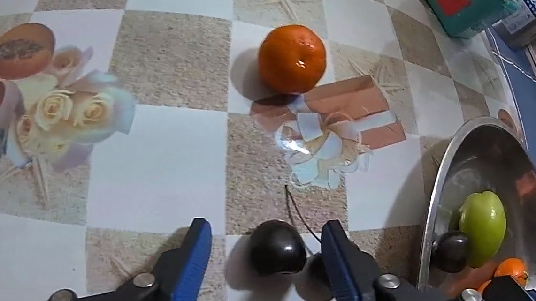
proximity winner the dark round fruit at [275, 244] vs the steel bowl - the dark round fruit
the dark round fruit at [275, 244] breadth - 1 inch
